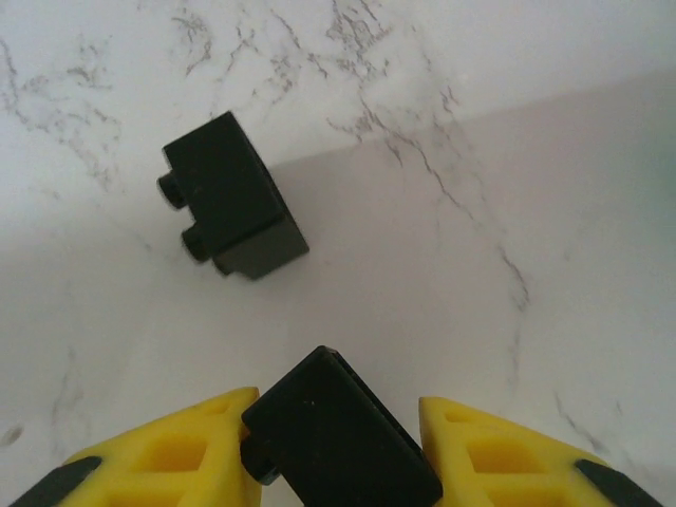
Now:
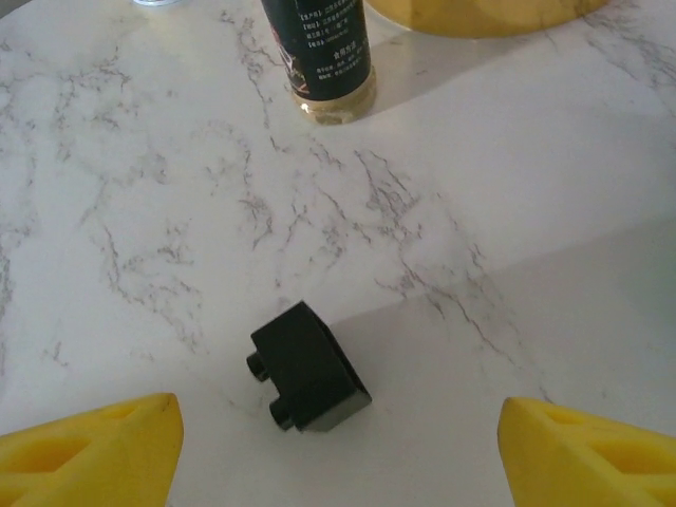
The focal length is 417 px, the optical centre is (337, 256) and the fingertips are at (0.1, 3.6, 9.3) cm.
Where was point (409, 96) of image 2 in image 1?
out of view
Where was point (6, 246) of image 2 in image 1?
out of view
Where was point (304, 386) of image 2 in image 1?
[223, 210]
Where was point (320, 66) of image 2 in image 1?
out of view
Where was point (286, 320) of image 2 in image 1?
[208, 132]
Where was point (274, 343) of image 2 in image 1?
[190, 159]
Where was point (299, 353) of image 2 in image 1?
[220, 170]
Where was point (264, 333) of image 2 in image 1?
[180, 146]
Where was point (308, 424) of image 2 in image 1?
[225, 253]
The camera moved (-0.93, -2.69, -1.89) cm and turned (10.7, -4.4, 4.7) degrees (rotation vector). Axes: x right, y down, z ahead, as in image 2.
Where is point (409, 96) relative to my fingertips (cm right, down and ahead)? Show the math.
Match in image 1: out of view, so can't triangulate
Depth ≈ 18.8 cm
Right of the camera = (x - centre x) × depth / focal length = (409 - 337) × 18.8 / 417 = 3.2 cm
Down from the camera = (y - centre y) × depth / focal length = (96 - 256) × 18.8 / 417 = -7.2 cm
Offset = (right, down, depth) - fingertips = (3.2, -7.2, 18.8) - (0.1, 3.6, 9.3) = (3.1, -10.8, 9.5) cm
Would the fingertips close on that exact spot? no
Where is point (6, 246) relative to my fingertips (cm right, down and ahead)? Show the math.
Match in image 1: out of view, so can't triangulate
Depth ≈ 20.4 cm
Right of the camera ≈ -16.4 cm
Down from the camera ≈ -0.5 cm
Offset = (right, down, depth) - fingertips = (-16.4, -0.5, 20.4) - (0.1, 3.6, 9.3) = (-16.5, -4.1, 11.1) cm
Would the fingertips close on that exact spot? no
